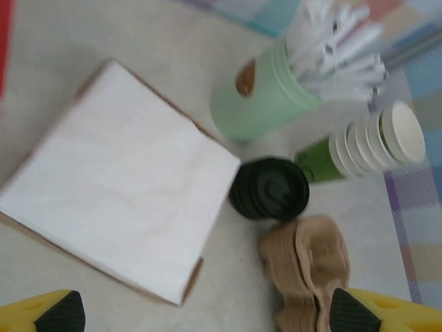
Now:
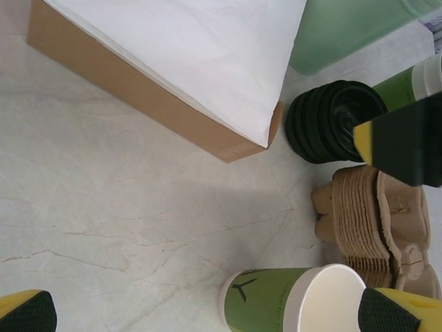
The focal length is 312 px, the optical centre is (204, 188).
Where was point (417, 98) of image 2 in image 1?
[330, 159]
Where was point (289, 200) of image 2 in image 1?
[238, 252]
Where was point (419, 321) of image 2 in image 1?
on the gripper
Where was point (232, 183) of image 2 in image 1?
hidden
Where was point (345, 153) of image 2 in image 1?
[272, 216]
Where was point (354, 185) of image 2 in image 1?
[282, 242]
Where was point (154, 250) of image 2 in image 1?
[129, 316]
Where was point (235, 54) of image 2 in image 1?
[174, 163]
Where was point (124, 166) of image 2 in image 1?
hidden
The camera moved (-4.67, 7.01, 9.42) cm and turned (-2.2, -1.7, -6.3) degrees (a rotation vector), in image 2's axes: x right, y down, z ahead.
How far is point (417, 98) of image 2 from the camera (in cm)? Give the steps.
Match in image 1: (330, 159)
Lens distortion: small
With the camera's turn undone = (330, 159) rotated by (2.2, 1.7, 6.3) degrees = (344, 161)
Shift in x = 344 - 417 = -73 px
Pixels from centre = 344 - 204 = 140 px
Depth = (focal length · move right - pixels from centre · move ahead) / shift = (312 · (-4.67) - 140 · 9.42) / (-73) = (-1457.04 - 1318.8) / (-73) = -2775.84 / (-73) = 38.0 cm
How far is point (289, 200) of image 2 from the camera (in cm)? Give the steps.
Match in image 1: (238, 252)
Lens distortion: small
With the camera's turn undone = (238, 252) rotated by (2.2, 1.7, 6.3) degrees = (241, 244)
Shift in x = 241 - 289 = -48 px
Pixels from centre = 241 - 204 = 37 px
Depth = (focal length · move right - pixels from centre · move ahead) / shift = (312 · (-4.67) - 37 · 9.42) / (-48) = (-1457.04 - 348.54) / (-48) = -1805.58 / (-48) = 37.6 cm
